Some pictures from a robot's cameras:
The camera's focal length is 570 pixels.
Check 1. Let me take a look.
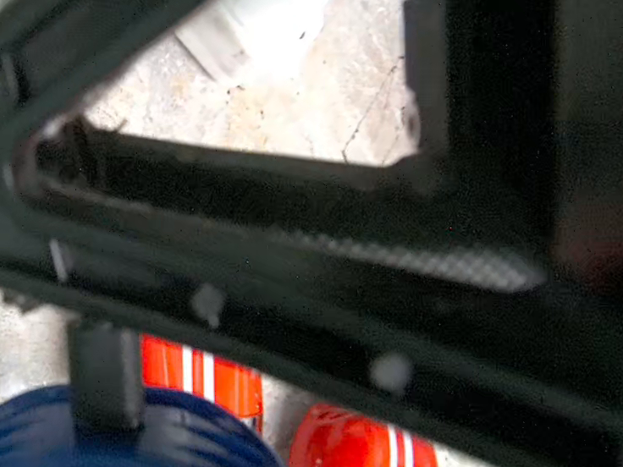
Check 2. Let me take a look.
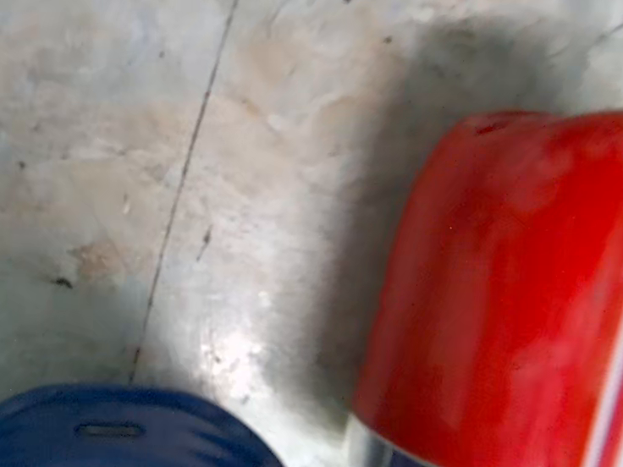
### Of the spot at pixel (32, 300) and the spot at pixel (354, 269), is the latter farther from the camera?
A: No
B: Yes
B

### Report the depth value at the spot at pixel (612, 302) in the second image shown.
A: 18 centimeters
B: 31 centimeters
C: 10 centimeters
C

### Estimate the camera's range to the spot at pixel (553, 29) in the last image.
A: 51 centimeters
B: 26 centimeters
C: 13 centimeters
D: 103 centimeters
C

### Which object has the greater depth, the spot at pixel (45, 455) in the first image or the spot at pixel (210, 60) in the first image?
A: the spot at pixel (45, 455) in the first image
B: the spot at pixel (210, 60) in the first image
B

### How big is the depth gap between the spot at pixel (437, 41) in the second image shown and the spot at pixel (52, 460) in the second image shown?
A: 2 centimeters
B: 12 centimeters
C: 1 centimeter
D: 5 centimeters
D

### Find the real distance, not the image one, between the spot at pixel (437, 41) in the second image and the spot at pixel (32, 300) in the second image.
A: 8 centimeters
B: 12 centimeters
A

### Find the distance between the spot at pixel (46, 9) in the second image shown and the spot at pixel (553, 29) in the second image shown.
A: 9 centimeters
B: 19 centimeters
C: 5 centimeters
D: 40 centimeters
A

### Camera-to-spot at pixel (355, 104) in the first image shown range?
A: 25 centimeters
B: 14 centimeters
A

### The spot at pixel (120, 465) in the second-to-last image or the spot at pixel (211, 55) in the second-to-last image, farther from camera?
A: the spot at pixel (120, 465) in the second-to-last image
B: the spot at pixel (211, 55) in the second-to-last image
B

